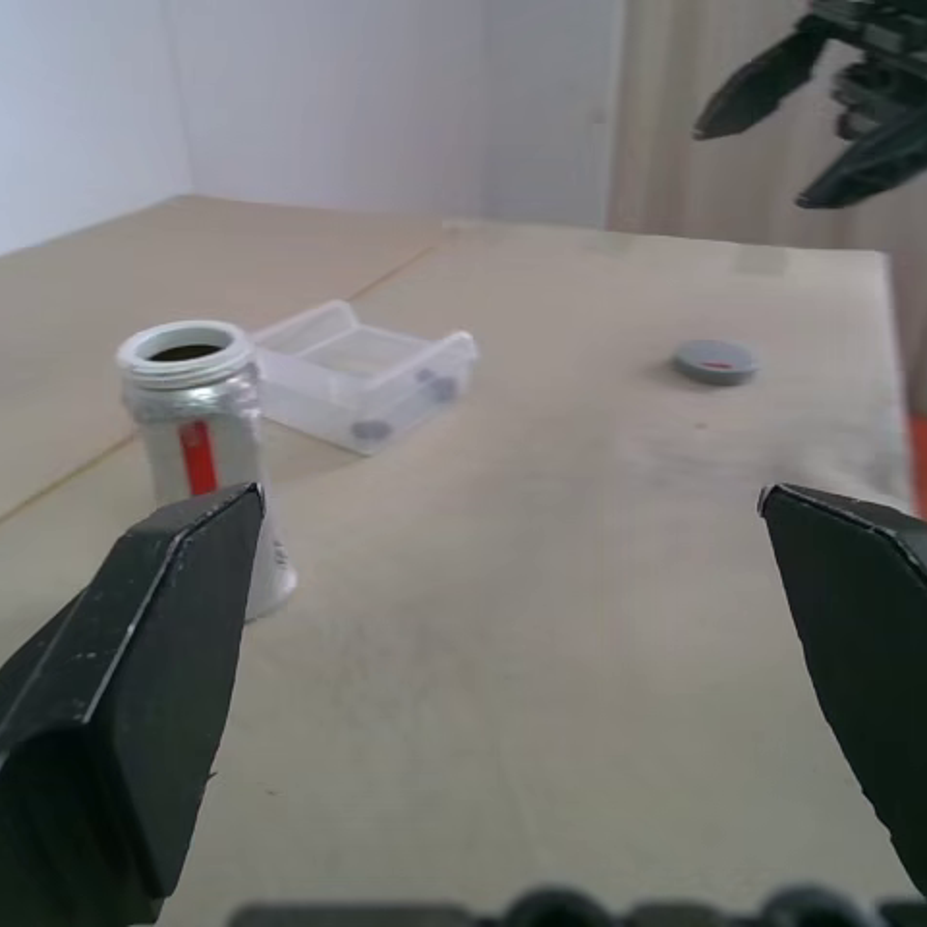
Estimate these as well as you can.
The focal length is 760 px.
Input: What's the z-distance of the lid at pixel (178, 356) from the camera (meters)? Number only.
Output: 0.268
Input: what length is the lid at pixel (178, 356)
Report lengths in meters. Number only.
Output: 0.044
